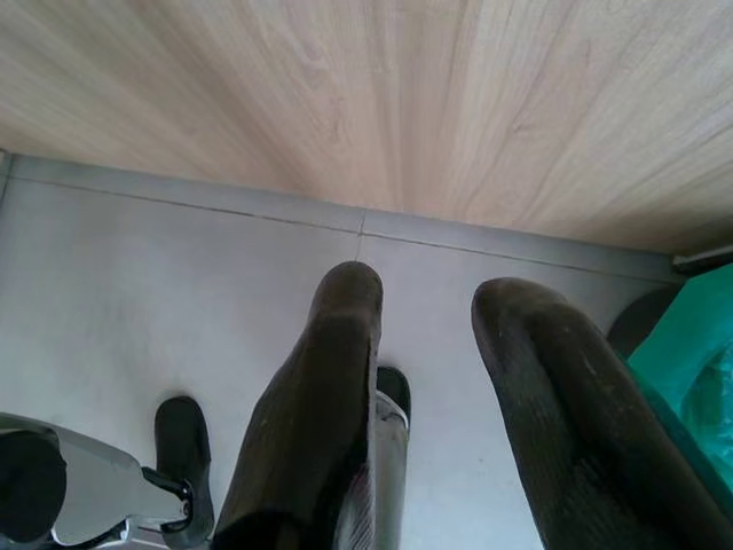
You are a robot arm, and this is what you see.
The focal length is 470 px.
distance camera the surface at (217, 110)

Around 35.9 cm.

Find the depth of the surface at (257, 130).

Around 38.4 cm.

From the camera's point of view, is the surface at (699, 37) or the surface at (346, 56) farther away?

The surface at (346, 56).

